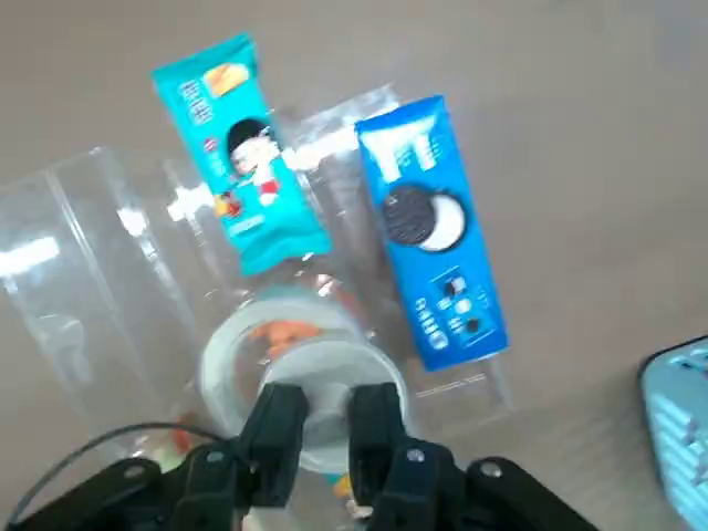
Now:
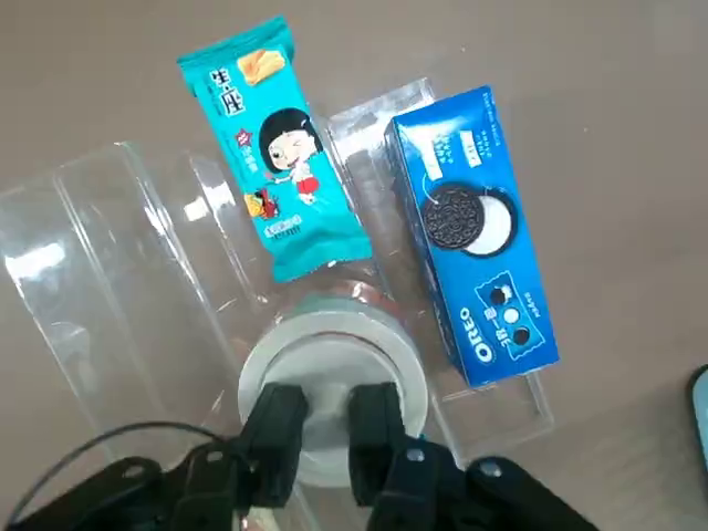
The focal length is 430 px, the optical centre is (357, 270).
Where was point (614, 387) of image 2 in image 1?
[571, 374]
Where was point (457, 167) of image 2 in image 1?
[413, 169]
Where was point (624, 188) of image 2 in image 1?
[579, 187]
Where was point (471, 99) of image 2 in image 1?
[426, 107]
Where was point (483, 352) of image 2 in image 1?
[437, 340]
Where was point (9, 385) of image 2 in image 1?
[0, 373]
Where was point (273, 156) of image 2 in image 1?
[236, 162]
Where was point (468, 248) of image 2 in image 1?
[423, 244]
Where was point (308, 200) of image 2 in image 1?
[268, 202]
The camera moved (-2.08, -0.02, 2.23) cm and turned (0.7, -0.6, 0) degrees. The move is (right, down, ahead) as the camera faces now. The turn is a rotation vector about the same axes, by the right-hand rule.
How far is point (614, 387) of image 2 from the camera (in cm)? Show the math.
In image 1: (571, 374)
Lens distortion: small
Corrected for the turn = (571, 374) rotated by (-0.7, 0.6, 0) degrees = (577, 380)
Shift in x = 577 - 614 = -37 px
Pixels from centre = 577 - 357 = 220 px
Depth = (focal length · move right - pixels from centre · move ahead) / shift = (430 · (-2.08) - 220 · 2.23) / (-37) = (-894.4 - 490.6) / (-37) = -1385 / (-37) = 37.4 cm
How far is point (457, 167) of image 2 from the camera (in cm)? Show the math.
In image 1: (413, 169)
Lens distortion: small
Corrected for the turn = (413, 169) rotated by (-0.7, 0.6, 0) degrees = (417, 174)
Shift in x = 417 - 457 = -40 px
Pixels from centre = 417 - 357 = 60 px
Depth = (focal length · move right - pixels from centre · move ahead) / shift = (430 · (-2.08) - 60 · 2.23) / (-40) = (-894.4 - 133.8) / (-40) = -1028.2 / (-40) = 25.7 cm
